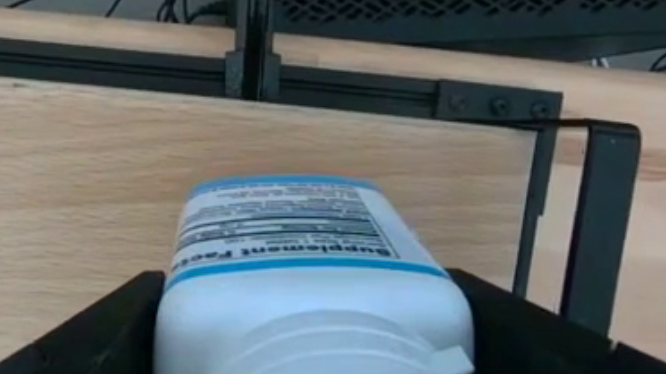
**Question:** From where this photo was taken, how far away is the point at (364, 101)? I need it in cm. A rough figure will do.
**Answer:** about 28cm

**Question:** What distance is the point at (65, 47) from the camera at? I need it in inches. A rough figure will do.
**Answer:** about 10in

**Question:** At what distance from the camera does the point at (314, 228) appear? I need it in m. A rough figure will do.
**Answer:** about 0.10m

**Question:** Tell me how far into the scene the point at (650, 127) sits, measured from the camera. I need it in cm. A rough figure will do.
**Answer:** about 33cm

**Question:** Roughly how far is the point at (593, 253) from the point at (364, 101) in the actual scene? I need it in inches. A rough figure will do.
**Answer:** about 7in

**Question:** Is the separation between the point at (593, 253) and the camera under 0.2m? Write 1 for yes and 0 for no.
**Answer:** 1

